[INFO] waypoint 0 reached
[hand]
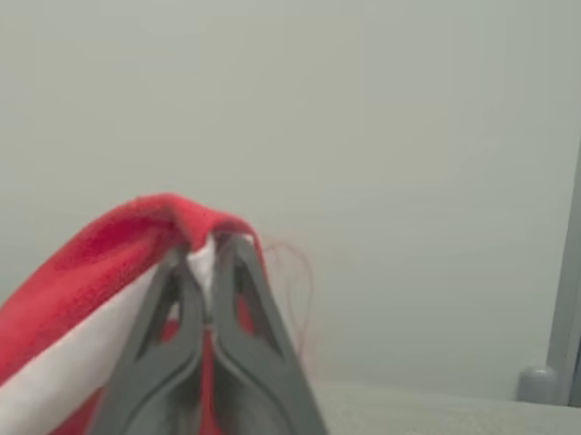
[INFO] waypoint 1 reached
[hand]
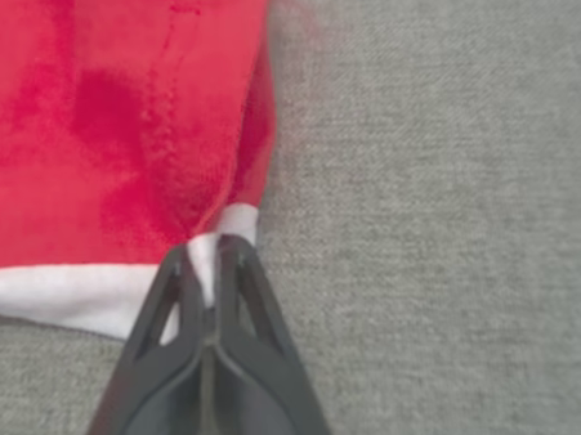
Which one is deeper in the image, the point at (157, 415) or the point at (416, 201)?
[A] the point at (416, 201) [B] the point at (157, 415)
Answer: A
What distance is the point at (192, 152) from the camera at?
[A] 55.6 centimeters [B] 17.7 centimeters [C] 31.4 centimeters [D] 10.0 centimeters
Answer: D
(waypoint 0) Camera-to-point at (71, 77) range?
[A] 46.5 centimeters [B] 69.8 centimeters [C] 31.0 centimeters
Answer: B
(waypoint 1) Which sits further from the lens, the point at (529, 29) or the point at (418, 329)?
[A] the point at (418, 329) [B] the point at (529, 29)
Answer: B
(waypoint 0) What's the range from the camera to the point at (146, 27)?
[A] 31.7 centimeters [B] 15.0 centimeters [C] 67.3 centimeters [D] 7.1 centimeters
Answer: C
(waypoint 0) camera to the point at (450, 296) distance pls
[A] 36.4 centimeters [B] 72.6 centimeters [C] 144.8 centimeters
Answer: B
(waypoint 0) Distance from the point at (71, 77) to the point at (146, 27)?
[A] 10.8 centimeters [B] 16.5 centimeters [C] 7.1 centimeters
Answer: A
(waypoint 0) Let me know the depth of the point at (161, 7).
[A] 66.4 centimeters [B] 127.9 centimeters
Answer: A
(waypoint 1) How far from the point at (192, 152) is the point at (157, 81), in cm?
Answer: 1.5 centimeters
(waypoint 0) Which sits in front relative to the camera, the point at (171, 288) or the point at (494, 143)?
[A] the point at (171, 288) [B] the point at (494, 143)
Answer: A
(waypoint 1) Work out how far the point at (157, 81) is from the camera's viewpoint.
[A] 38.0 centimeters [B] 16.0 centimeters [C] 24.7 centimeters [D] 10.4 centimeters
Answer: D
